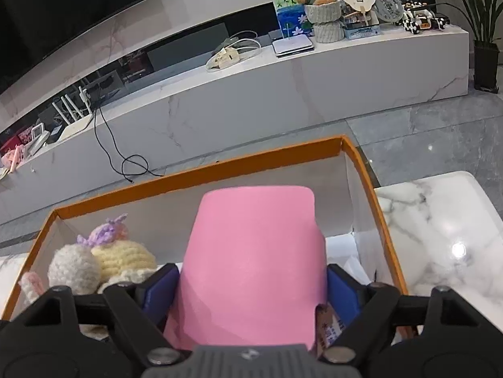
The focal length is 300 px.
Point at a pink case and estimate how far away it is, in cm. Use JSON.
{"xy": [253, 264], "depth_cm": 11.5}
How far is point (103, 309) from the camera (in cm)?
7.9
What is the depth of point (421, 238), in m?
0.264
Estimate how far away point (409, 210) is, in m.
0.293
